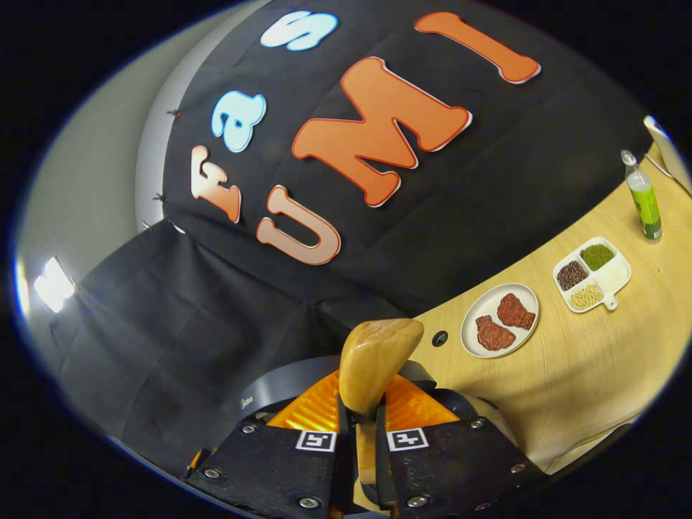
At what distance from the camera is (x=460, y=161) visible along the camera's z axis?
0.444m

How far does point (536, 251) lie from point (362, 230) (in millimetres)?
522

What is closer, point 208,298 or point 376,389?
point 376,389

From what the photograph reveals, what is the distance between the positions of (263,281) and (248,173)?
24.12 inches

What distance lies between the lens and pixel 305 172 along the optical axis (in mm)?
583

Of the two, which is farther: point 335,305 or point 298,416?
point 335,305

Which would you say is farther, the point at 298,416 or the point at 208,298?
the point at 208,298

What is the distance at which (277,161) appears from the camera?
585 millimetres

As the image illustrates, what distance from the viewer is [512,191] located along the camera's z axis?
17.29 inches

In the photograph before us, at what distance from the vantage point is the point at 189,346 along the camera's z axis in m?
0.799

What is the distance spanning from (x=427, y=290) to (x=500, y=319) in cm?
32.3

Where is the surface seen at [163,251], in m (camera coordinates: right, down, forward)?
(-0.953, -0.056, 0.931)

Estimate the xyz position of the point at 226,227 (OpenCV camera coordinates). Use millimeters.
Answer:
(-503, -154, 876)

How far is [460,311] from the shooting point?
65.5 centimetres

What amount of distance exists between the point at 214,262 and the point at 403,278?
93.4cm

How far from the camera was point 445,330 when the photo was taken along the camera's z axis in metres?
0.654

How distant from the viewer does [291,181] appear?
0.616 metres

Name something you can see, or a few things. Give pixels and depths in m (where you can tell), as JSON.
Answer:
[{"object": "plate", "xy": [499, 329], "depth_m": 0.434}, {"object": "bottle", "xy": [643, 197]}, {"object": "divided tray", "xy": [592, 274]}, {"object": "table", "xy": [587, 374]}]
